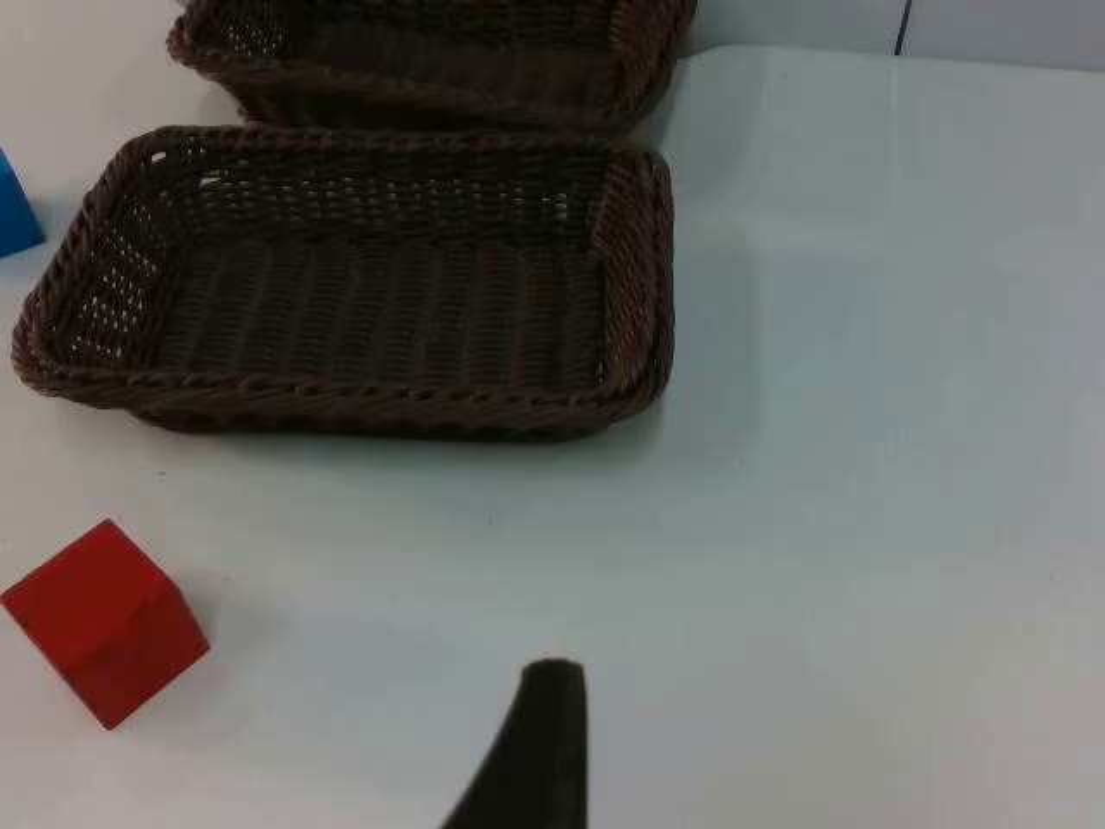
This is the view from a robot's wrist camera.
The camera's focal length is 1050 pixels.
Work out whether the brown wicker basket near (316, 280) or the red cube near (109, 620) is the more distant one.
the brown wicker basket
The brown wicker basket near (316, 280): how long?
11.5 inches
